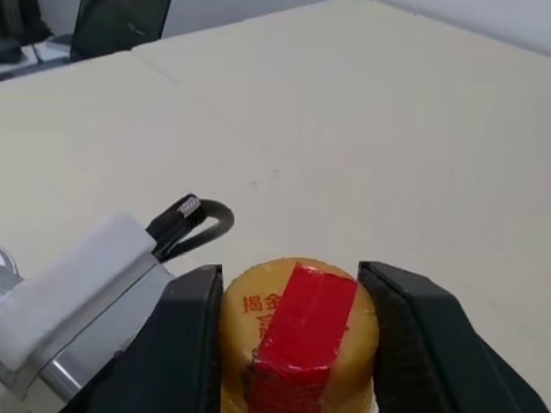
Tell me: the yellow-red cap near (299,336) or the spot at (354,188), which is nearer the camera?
The yellow-red cap near (299,336) sits closer.

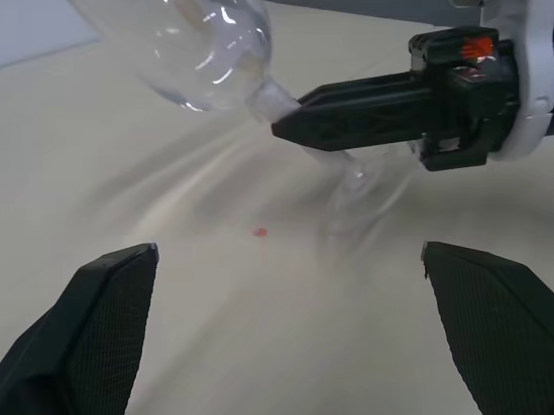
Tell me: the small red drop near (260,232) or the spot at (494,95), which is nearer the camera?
The spot at (494,95) sits closer.

